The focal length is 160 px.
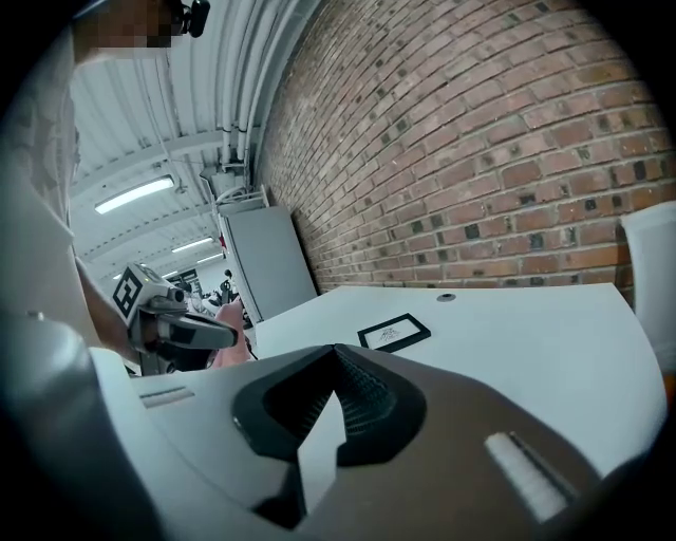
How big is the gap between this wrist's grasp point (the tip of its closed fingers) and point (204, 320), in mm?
223

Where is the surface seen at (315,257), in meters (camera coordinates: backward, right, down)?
(-1.309, -0.184, -0.093)

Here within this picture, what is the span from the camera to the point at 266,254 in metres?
1.163

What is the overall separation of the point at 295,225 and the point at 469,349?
4.834 feet

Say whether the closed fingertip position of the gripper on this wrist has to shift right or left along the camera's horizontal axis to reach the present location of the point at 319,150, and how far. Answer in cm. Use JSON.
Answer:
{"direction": "left", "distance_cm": 9.7}

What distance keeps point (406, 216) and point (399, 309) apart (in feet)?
1.114

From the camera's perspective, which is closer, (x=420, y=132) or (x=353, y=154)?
(x=420, y=132)

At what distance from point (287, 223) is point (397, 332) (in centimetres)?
119.9

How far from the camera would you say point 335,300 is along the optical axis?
0.820 m

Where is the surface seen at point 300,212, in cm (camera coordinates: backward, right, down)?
(-125.7, -30.5, -45.9)

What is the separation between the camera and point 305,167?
96.9cm

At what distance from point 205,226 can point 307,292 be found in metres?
3.978

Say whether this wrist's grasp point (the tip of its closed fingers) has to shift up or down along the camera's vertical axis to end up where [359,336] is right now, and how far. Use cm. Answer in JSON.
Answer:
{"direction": "down", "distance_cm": 12.4}

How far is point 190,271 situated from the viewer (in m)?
3.146

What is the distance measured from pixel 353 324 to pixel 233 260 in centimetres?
99.2

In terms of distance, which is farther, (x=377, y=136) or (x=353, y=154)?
(x=353, y=154)

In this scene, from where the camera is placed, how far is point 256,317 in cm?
108.9

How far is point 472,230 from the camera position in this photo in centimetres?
38.4

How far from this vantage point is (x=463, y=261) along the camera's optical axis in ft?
1.430

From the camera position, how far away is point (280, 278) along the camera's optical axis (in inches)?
47.47

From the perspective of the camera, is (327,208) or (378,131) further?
(327,208)

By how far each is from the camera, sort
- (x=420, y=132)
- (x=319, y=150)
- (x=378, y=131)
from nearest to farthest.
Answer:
(x=420, y=132) < (x=378, y=131) < (x=319, y=150)

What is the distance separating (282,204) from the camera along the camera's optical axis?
4.999 ft

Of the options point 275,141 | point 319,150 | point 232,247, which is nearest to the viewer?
point 319,150

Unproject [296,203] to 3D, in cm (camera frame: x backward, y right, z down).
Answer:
(-126.8, -34.8, -55.0)

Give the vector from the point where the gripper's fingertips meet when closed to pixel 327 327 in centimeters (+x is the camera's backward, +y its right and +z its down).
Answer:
(-42.9, -2.6, 15.1)

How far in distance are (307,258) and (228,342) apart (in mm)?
1297
